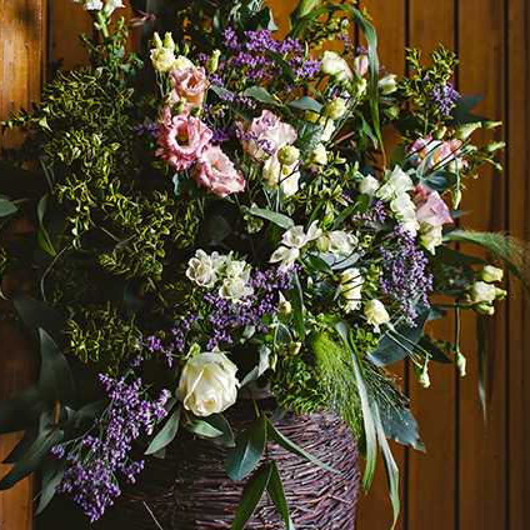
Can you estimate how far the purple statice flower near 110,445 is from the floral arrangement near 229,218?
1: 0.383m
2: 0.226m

2

